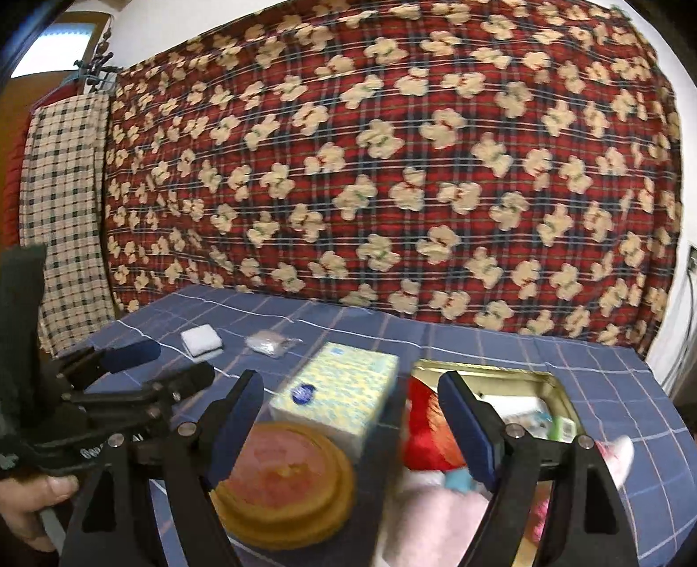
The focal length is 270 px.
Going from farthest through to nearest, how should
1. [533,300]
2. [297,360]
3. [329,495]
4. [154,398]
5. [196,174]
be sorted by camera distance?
[196,174]
[533,300]
[297,360]
[329,495]
[154,398]

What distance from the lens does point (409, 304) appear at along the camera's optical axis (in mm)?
527

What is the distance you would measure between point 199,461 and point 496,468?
88mm

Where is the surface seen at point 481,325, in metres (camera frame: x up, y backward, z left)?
(-0.082, -0.500, -0.268)

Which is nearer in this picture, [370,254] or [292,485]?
[292,485]

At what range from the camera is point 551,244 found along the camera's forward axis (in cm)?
40.6

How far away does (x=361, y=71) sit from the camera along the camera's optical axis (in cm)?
40.5

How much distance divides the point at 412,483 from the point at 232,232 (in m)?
0.573

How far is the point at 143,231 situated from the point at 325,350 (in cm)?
78.3

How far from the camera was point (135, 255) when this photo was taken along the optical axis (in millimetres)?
722

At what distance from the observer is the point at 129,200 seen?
0.669 metres

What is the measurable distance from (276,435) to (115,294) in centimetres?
99.2

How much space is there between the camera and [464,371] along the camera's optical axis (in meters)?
0.297

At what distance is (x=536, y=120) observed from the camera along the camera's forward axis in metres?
0.337

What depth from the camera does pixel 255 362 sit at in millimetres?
367

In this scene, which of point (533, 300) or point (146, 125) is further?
point (146, 125)

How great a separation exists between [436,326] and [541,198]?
32.1 centimetres

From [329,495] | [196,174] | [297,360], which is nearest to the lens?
[329,495]

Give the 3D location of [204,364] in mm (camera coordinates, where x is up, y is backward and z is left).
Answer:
(-51, -151, 92)

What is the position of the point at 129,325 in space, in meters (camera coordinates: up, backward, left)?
(-0.079, -0.429, 0.458)

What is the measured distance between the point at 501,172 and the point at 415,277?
10.04 inches

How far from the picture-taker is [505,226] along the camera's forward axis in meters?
0.423

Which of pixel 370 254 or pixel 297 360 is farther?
pixel 370 254
